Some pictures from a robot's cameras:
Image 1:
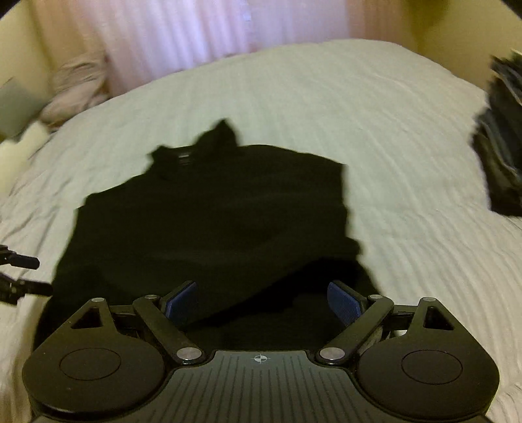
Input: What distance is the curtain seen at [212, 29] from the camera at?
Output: 46.6 inches
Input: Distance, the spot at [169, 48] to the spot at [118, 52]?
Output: 14.9 inches
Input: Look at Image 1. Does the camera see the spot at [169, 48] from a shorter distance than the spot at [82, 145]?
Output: no
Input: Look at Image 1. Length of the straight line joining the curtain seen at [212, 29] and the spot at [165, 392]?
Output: 69.6 inches
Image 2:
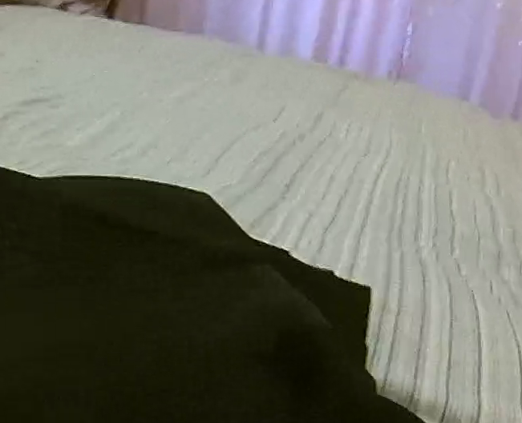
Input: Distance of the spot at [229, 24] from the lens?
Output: 85.8 inches
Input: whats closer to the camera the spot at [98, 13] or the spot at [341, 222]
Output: the spot at [341, 222]
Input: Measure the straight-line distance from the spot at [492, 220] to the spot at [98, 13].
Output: 71.2 inches
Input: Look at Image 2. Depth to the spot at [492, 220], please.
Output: 29.0 inches
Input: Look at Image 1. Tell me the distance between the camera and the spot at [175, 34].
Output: 45.9 inches
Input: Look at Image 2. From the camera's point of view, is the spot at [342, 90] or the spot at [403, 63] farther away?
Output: the spot at [403, 63]
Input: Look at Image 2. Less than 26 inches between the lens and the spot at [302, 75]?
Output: no
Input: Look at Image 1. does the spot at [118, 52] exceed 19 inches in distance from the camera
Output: yes
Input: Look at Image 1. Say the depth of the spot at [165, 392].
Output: 1.7 inches
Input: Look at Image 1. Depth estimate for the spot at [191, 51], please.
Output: 50.7 inches
